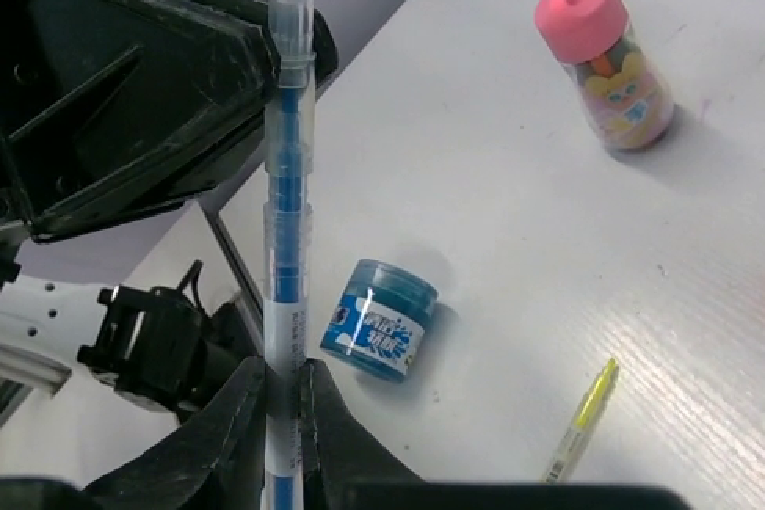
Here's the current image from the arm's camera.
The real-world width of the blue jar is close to 6.2 centimeters.
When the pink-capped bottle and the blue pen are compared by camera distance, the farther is the pink-capped bottle.
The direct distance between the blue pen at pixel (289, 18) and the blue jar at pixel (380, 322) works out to 31.5 centimeters.
